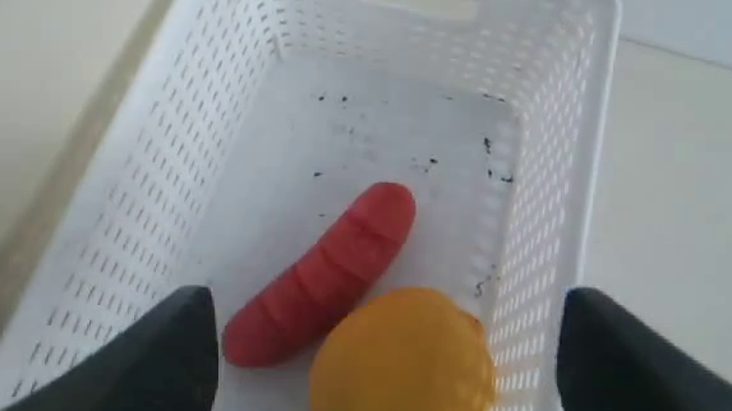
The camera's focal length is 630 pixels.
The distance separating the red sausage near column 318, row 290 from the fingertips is twelve centimetres.
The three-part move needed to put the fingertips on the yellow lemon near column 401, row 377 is zero centimetres to the right, six centimetres down and six centimetres forward.
